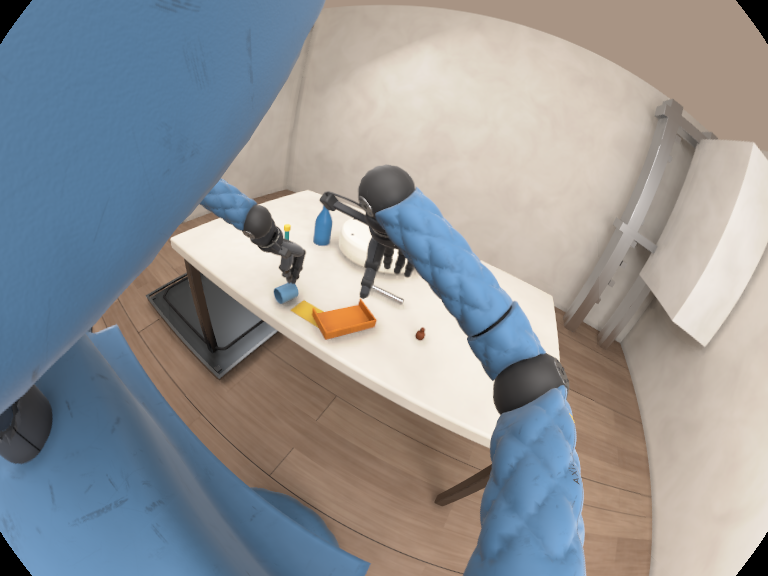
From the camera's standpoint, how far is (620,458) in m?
1.15

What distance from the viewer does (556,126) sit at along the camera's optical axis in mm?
1834

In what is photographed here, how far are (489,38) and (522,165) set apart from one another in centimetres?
132.2

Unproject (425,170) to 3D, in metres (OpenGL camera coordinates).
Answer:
(0.428, 1.211, -2.627)

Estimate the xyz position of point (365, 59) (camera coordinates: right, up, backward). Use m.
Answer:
(-0.202, 2.492, -2.258)

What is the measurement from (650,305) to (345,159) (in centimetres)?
388.4

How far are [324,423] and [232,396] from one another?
1.574ft

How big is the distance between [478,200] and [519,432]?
105.06 inches

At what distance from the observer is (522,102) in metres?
1.88

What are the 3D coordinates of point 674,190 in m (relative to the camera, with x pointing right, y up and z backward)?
(2.788, 0.936, -1.431)

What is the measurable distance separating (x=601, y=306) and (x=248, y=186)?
4311 millimetres

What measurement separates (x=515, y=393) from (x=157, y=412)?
1.046 ft

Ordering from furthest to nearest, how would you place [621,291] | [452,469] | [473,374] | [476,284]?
[621,291], [452,469], [473,374], [476,284]

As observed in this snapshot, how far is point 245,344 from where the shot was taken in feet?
4.51

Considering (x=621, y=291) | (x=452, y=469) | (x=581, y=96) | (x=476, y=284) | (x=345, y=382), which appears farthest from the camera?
(x=621, y=291)

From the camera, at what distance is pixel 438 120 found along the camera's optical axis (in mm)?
2315

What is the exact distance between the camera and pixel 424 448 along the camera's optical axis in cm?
116.7

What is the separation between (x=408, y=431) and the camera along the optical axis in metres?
1.23

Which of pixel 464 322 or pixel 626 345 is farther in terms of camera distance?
pixel 626 345

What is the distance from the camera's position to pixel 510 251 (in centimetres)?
260.1

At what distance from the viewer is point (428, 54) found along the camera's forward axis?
199.4 cm

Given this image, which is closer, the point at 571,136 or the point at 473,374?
the point at 473,374

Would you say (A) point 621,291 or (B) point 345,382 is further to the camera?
(A) point 621,291
